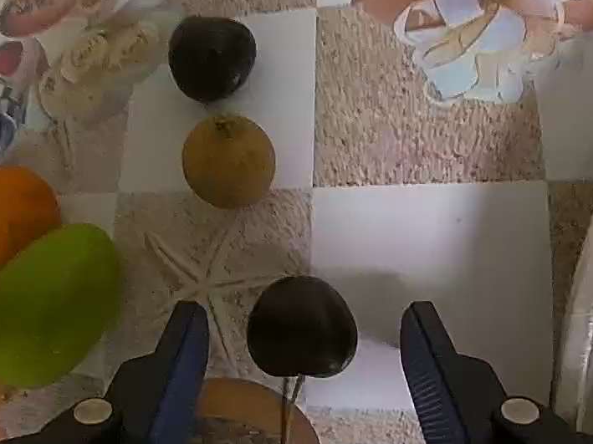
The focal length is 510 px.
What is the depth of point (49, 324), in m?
0.127
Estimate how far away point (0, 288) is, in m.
0.129
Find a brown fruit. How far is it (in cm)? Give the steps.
Position in the image: (225, 154)
Edge pixels: (228, 114), (228, 208)
Span in pixels = 208 - 114 = 94 px
Real span: about 2.5 cm
Distance = focal length * real span / span in pixels = 510 * 2.5 / 94 = 13.6 cm
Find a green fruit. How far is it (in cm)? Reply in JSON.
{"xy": [53, 301], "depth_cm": 12.8}
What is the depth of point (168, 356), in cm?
9.2
